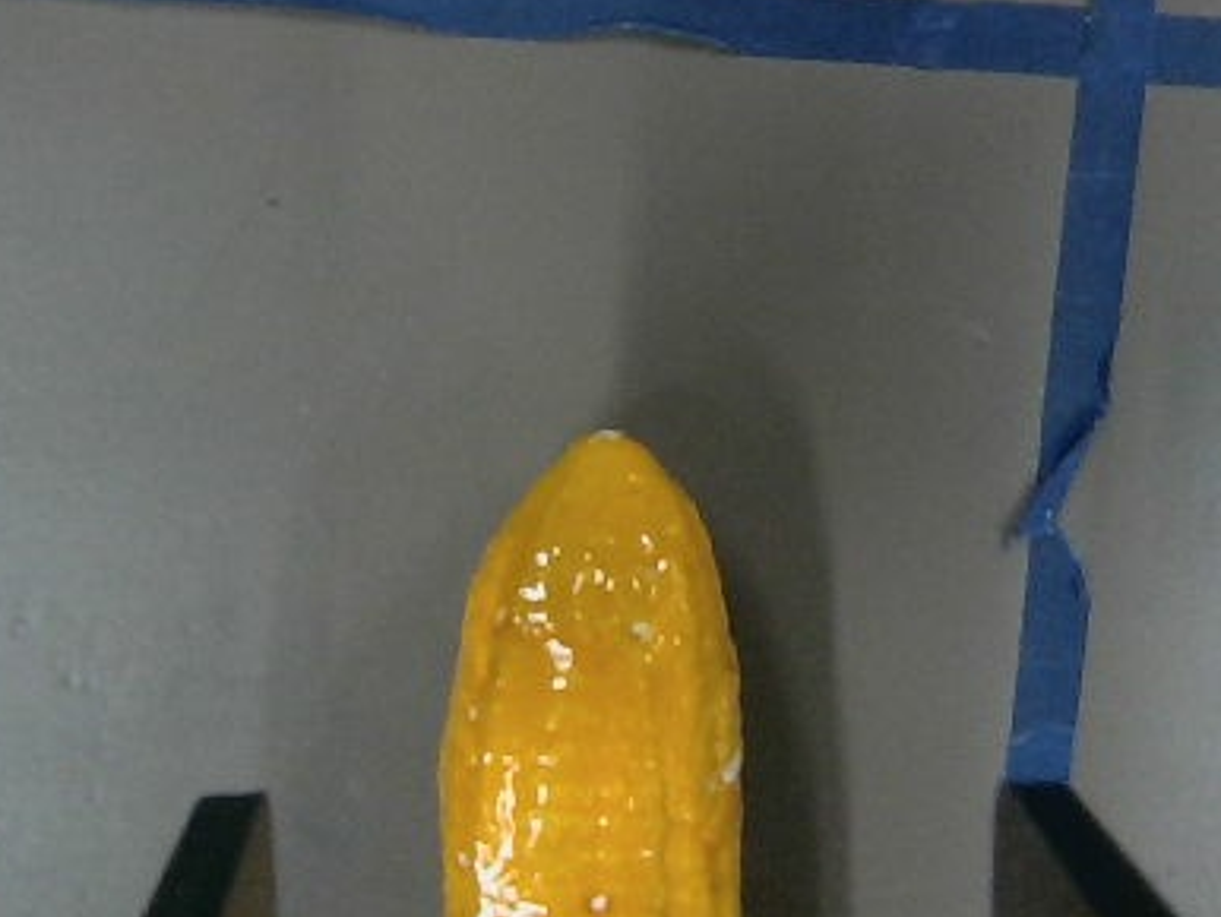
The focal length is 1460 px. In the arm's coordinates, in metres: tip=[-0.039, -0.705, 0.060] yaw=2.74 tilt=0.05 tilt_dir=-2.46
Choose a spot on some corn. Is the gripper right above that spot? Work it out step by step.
Corn: at (593, 750)
Where the gripper would land: (611, 773)
Offset right in the picture ≈ -0.002 m
Offset up in the picture ≈ 0.002 m
Picture right, in the arm's axes = (cos(yaw), sin(yaw)) = (cos(2.74), sin(2.74)) = (-0.920, 0.391)
Picture up, in the arm's axes = (-sin(yaw), cos(yaw)) = (-0.391, -0.920)
Move = offset right × picture right + offset up × picture up = -0.002 × (-0.920, 0.391) + 0.002 × (-0.391, -0.920) = (0.001, -0.003) m
Target = tip + move = (-0.039, -0.705) + (0.001, -0.003) = (-0.038, -0.708) m
Distance to move = √(0.001² + (-0.003)²) = 0.003 m
Lined up (within 0.02 m)? 0.003 < 0.02, so yes
